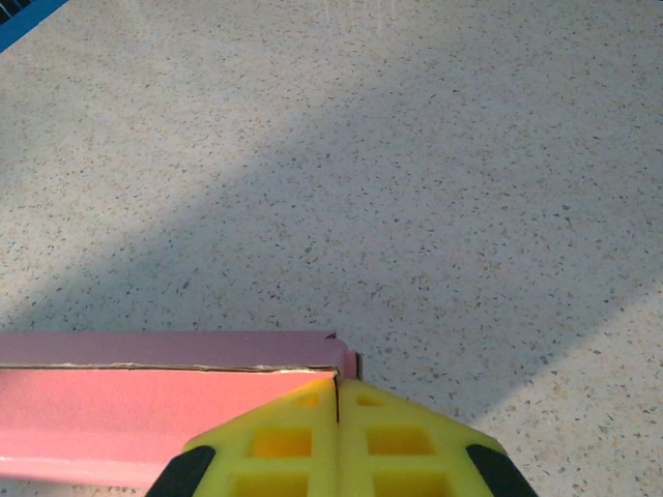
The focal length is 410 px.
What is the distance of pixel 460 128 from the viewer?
0.31m

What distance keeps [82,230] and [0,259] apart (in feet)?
0.21

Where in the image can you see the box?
(146,398)

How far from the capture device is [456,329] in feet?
0.77

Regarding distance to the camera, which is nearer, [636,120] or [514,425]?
[514,425]

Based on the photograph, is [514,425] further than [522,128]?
No

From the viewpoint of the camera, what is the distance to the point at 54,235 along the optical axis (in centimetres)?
31.0

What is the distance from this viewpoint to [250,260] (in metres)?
0.28

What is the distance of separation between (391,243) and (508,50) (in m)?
0.22

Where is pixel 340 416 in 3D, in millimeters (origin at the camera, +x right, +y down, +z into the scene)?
(1, 30, 73)

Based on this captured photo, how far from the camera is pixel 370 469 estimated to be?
0.192ft

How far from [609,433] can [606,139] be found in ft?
0.66

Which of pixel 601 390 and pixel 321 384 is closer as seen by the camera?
pixel 321 384

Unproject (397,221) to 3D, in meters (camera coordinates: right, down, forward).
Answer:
(0.044, -0.022, 0.276)

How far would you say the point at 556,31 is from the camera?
35.4cm

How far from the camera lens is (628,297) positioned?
230 millimetres

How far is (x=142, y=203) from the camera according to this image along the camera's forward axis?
31.5 centimetres

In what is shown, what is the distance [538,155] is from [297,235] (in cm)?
18.1
